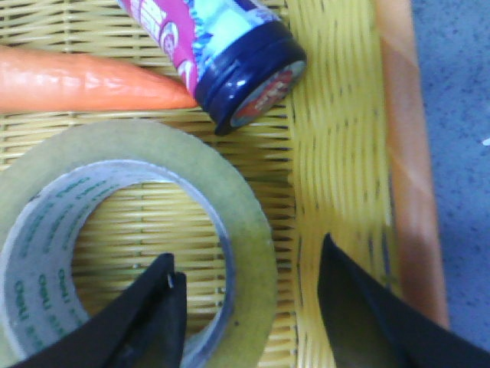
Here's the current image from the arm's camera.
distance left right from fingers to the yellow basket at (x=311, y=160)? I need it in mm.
Right 27 millimeters
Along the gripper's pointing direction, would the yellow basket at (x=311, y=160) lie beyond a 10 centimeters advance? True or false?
False
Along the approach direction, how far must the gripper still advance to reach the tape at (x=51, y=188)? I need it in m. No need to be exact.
0.03 meters
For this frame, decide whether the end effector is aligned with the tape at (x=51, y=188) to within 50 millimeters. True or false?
False
